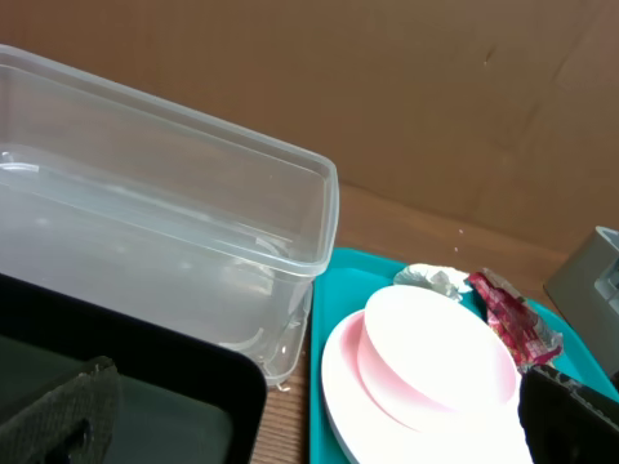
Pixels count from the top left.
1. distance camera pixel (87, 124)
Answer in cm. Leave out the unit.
38.9
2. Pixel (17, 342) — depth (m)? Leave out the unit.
0.254
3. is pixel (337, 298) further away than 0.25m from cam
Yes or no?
yes
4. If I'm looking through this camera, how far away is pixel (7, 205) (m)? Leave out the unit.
0.348
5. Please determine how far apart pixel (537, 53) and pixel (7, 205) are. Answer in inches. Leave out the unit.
24.0
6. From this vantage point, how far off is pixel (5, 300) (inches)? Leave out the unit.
9.6
